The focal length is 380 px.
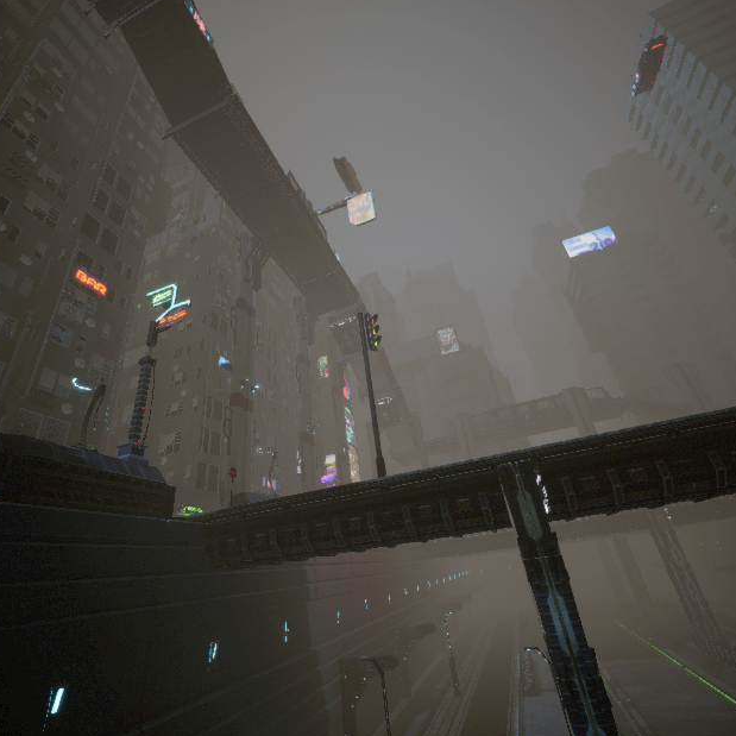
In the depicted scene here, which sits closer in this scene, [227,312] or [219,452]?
[219,452]

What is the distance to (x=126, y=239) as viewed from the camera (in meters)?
31.1

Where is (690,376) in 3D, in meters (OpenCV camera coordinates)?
(43.83, 1.12, 52.38)

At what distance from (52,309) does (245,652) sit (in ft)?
70.4

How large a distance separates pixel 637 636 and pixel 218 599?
5401cm

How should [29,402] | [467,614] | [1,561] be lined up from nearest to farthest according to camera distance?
[1,561], [29,402], [467,614]

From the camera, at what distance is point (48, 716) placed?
374 inches

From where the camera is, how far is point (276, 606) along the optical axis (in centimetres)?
1897

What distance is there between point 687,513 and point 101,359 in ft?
177

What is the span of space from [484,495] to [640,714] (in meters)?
24.7

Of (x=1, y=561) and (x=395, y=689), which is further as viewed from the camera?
(x=395, y=689)

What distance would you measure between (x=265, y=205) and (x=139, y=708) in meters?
32.6

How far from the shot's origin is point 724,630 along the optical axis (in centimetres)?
3971

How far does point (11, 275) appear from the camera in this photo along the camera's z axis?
22142 millimetres

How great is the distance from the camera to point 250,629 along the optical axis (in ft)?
56.2

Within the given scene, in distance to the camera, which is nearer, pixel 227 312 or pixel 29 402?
pixel 29 402

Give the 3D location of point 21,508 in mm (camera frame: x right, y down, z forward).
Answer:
(-9235, 3736, 10011)

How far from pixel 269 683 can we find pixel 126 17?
127ft

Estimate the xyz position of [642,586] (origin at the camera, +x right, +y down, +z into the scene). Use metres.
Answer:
(37.51, 29.92, 52.40)

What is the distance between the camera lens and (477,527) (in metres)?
13.1

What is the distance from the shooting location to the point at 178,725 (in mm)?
12520

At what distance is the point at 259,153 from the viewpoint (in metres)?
29.3

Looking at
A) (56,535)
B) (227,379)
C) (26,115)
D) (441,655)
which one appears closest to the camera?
(56,535)
